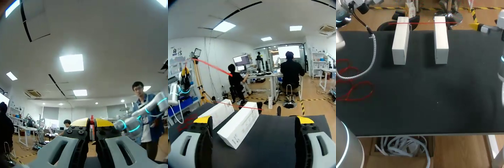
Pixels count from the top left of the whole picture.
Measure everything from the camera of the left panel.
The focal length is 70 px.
What's the camera depth reading for the white ceiling seen at (119,45)? Answer in meters. Approximately 1.39 m.
Say how much deeper the point at (76,78) sits than the point at (41,45). Answer in meters. Approximately 1.16 m.
Which is nearer to us in this shot, the point at (132,94) or the point at (48,116)? The point at (132,94).
